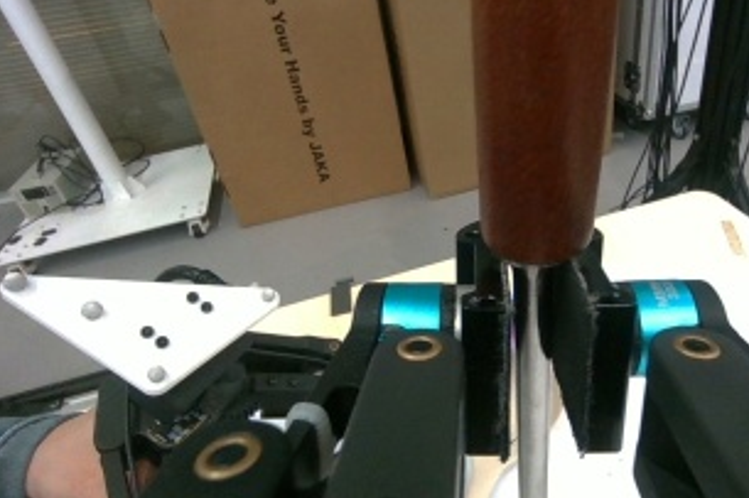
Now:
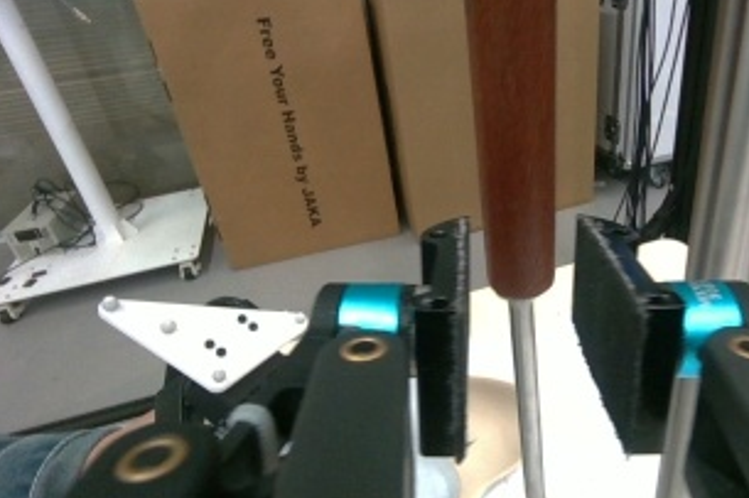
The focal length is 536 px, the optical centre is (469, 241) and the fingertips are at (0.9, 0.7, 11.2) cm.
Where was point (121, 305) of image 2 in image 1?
[32, 283]
